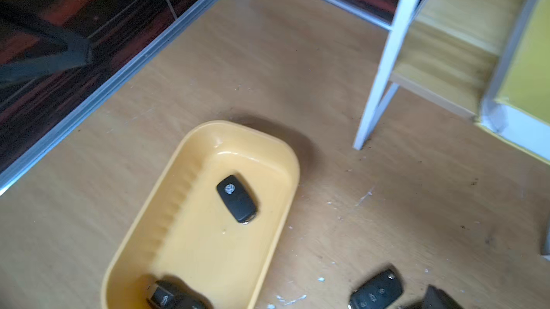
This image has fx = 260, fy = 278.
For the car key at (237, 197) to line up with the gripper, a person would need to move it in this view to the right.
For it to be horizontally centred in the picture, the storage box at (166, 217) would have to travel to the right.
